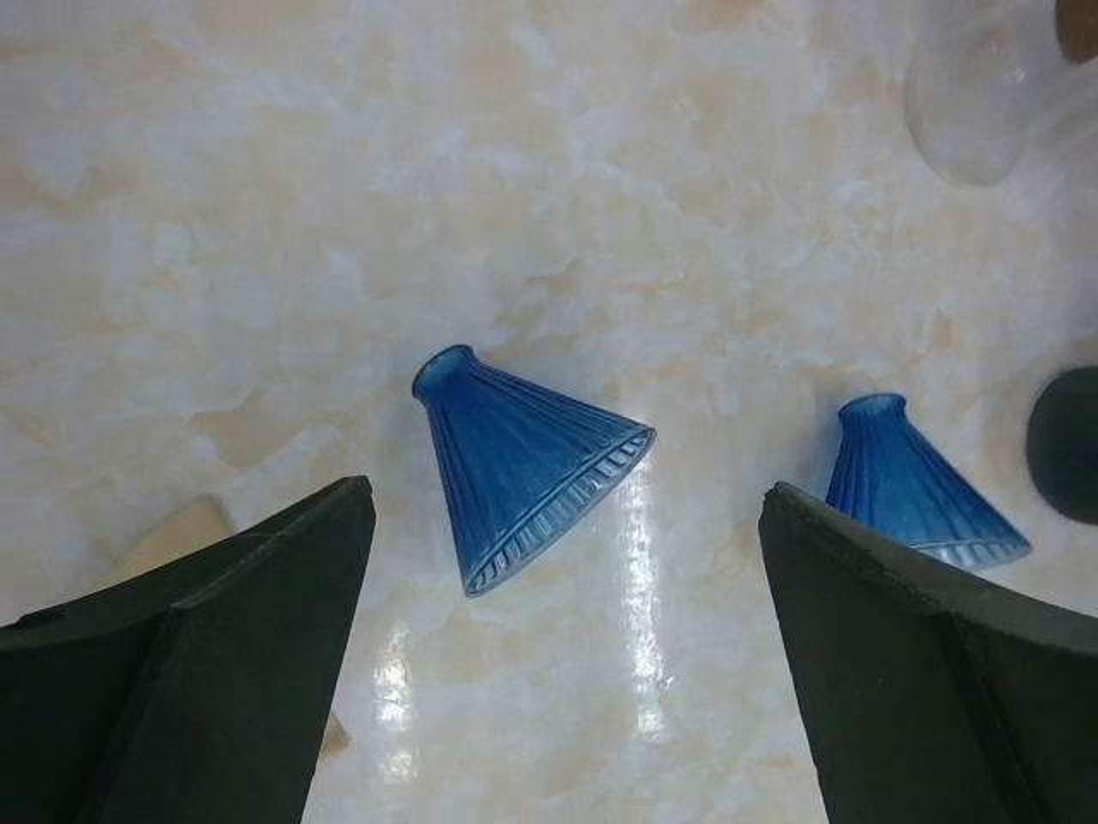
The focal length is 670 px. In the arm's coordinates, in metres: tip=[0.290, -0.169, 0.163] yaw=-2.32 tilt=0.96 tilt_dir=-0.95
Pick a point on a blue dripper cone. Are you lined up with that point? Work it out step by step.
Blue dripper cone: pixel (532, 455)
Going straight down, the gripper lands at: (494, 483)
Gap right in the picture: about 0.014 m
Gap up in the picture: about 0.010 m
Picture right, in the arm's axes = (cos(yaw), sin(yaw)) = (cos(-2.32), sin(-2.32)) = (-0.681, -0.732)
Picture up, in the arm's axes = (-sin(yaw), cos(yaw)) = (0.732, -0.681)
Move = gap right * picture right + gap up * picture up = 0.014 * (-0.681, -0.732) + 0.010 * (0.732, -0.681) = (-0.002, -0.017) m
Target = tip + move = (0.290, -0.169) + (-0.002, -0.017) = (0.288, -0.186) m
Length of the move = sqrt((-0.002)^2 + (-0.017)^2) = 0.017 m
Lined up (within 0.02 m)? 0.017 < 0.02, so yes
